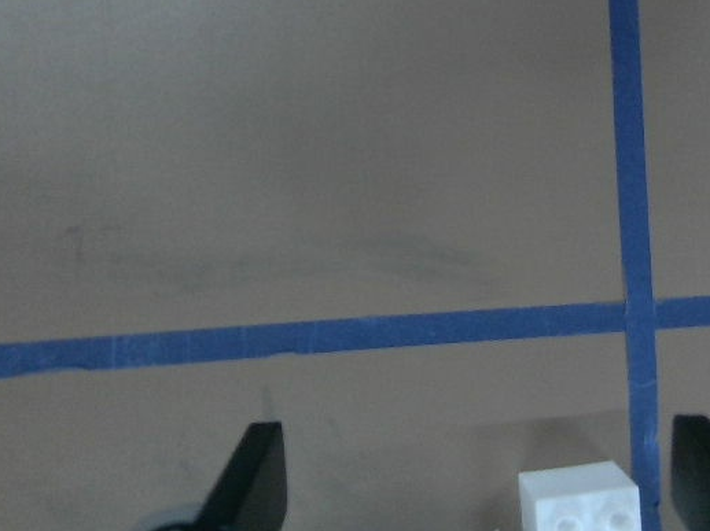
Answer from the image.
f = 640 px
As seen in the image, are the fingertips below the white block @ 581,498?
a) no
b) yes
a

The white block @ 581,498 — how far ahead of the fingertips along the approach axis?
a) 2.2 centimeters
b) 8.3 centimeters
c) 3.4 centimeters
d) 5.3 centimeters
a

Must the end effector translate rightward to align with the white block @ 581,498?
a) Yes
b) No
a

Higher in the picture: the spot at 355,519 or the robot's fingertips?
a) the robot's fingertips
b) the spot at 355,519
a

